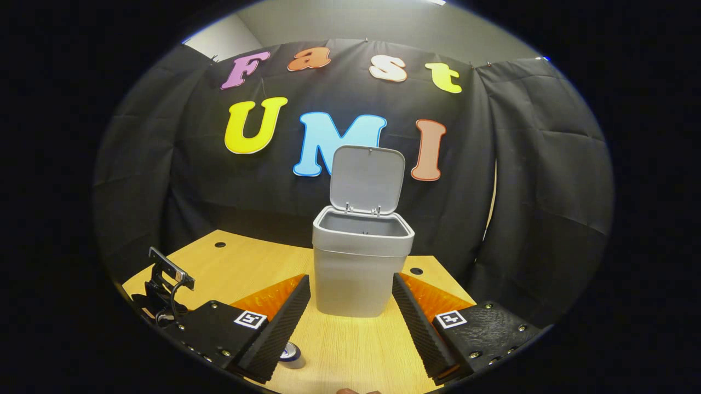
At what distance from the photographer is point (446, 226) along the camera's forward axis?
72.7 cm

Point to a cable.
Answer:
[172, 295]

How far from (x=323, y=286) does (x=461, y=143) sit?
80.9cm

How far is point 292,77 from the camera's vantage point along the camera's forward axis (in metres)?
0.535

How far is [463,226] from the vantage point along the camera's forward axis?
69.4 cm

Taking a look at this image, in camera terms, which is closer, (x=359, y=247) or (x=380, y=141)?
(x=359, y=247)

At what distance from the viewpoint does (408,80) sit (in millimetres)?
557

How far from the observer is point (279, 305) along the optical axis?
0.087 m

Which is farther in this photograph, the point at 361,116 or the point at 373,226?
the point at 361,116

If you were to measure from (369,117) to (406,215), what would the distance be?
0.476 meters

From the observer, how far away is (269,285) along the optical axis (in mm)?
415

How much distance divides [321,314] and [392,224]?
333mm

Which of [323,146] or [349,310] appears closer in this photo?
[349,310]

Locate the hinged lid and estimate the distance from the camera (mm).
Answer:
(366, 178), 436 mm

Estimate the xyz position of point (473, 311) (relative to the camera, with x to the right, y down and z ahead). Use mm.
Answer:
(69, 70, 60)

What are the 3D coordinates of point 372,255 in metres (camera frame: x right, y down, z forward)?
(0.036, 0.107, 0.293)

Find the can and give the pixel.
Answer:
(290, 353)

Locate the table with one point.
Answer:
(350, 350)

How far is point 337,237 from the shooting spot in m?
0.288

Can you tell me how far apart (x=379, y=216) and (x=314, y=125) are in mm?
449

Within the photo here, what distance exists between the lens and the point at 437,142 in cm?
62.0
